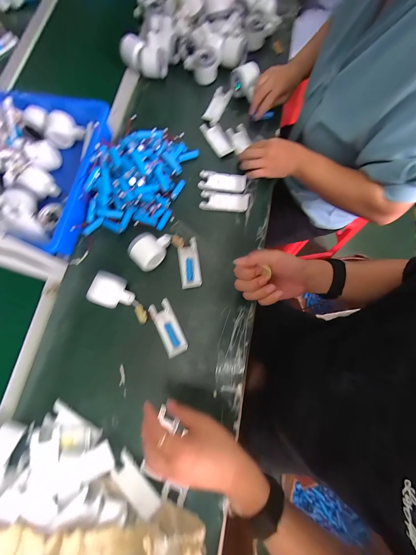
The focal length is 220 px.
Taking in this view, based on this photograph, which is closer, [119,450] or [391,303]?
[391,303]

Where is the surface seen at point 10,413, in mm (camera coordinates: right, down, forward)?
(-359, 248, 400)

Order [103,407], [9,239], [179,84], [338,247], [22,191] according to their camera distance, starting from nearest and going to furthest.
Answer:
[9,239]
[103,407]
[22,191]
[179,84]
[338,247]

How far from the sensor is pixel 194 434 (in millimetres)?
291

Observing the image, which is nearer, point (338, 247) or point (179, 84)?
point (179, 84)

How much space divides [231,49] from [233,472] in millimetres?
903

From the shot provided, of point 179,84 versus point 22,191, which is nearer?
point 22,191

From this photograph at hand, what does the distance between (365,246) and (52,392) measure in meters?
1.92

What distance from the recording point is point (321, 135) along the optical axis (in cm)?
48.5

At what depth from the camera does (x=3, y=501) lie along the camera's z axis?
0.34m

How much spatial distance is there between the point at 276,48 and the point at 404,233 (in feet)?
4.72

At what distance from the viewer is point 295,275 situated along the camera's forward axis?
0.36 meters

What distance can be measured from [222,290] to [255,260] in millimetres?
131

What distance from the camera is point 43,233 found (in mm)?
445

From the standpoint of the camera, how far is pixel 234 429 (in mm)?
396

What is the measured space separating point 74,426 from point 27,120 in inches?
26.35

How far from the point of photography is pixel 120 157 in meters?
0.45

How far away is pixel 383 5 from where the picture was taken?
34.8cm

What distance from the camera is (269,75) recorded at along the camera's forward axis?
0.53 metres

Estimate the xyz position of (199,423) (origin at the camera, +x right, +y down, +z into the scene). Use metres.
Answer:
(-0.012, 0.204, 0.307)

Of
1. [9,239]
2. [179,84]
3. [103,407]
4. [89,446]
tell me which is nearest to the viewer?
[9,239]

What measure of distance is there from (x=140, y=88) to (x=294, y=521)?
0.95 metres

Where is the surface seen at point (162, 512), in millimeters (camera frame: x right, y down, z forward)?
(-73, 378, 353)
